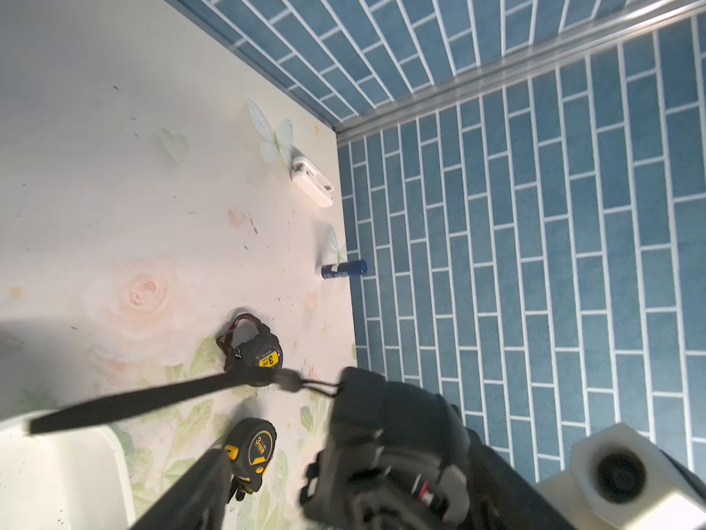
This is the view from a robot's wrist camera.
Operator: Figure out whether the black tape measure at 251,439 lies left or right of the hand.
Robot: left
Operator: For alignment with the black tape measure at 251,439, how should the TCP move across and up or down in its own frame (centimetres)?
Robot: 11.3 centimeters to the left; 22.8 centimeters down
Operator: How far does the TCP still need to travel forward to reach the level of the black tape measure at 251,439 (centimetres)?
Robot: 17.5 centimeters
